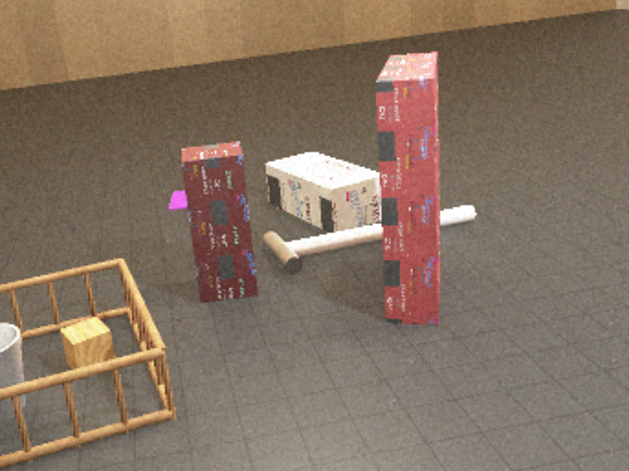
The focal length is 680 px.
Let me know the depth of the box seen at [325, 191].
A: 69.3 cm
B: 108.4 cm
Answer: B
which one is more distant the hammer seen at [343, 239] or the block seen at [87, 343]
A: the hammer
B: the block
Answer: A
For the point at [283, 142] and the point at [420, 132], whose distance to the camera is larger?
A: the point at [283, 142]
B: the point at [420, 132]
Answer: A
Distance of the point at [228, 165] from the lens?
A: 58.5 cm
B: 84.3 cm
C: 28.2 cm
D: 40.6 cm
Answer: B
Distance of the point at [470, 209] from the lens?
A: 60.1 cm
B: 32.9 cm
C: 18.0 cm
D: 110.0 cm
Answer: D
